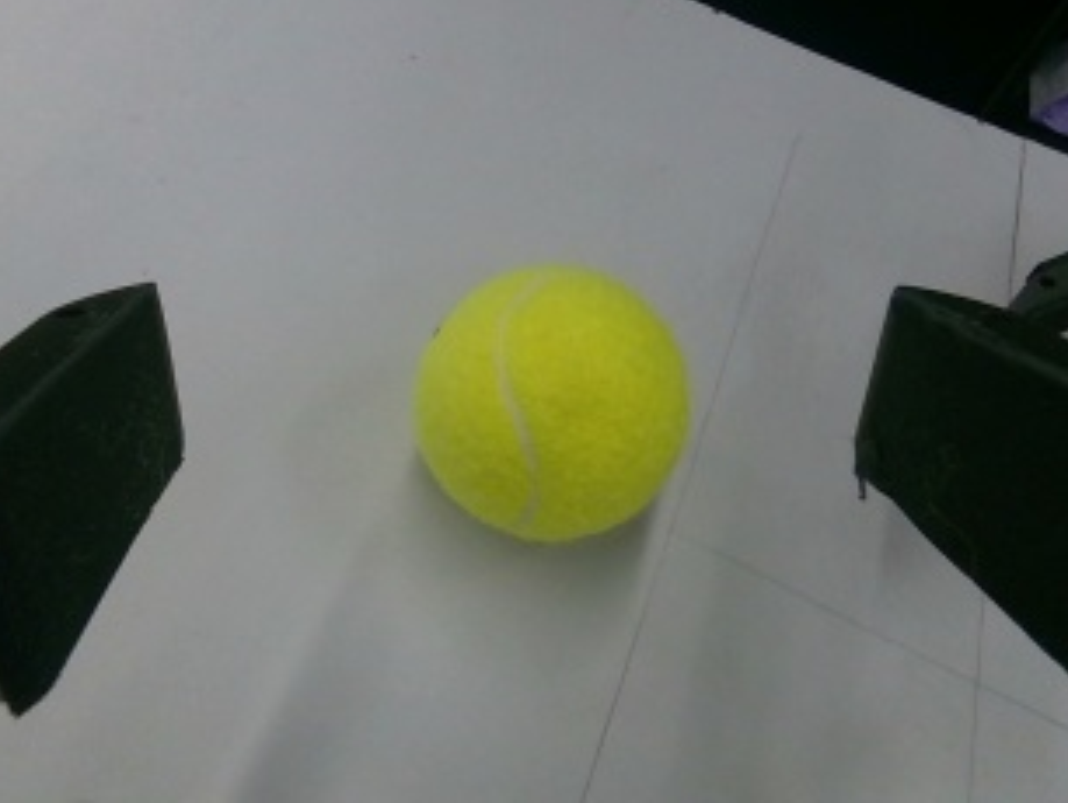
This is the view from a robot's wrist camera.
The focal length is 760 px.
Tell me how wide the ball is.
a) 3.1 cm
b) 6.2 cm
c) 1.6 cm
Answer: b
How much distance separates the camera from the ball?
a) 25.5 cm
b) 15.7 cm
Answer: b
